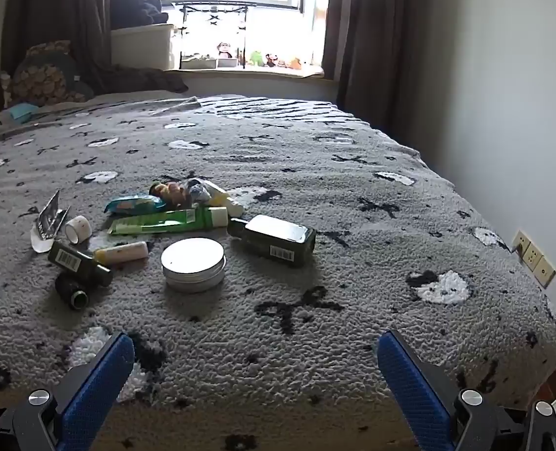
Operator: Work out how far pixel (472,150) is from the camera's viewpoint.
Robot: 51in
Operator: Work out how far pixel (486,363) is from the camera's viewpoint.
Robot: 10in
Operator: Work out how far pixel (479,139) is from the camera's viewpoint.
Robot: 48in
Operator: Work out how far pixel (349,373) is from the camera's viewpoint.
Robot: 9in
